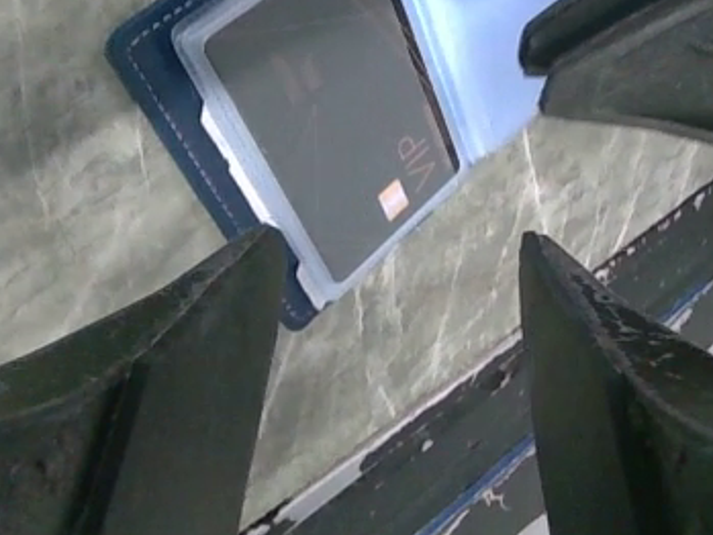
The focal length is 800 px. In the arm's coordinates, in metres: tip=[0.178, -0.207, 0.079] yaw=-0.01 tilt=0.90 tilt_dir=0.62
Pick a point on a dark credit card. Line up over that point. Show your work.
Dark credit card: at (321, 72)
Where the gripper would land: (240, 154)
Offset right in the image ≈ 0.024 m
Offset up in the image ≈ 0.016 m
Image right, in the arm's axes = (cos(yaw), sin(yaw)) = (cos(-0.01), sin(-0.01)) = (1.000, -0.010)
Image up, in the arm's axes = (-sin(yaw), cos(yaw)) = (0.010, 1.000)
Move = offset right × image right + offset up × image up = 0.024 × (1.000, -0.010) + 0.016 × (0.010, 1.000) = (0.024, 0.016) m
New position = tip + move = (0.178, -0.207) + (0.024, 0.016) = (0.202, -0.191) m
Distance to move = √(0.024² + 0.016²) = 0.029 m
Already lined up (within 0.02 m)? 0.029 ≥ 0.02, so no
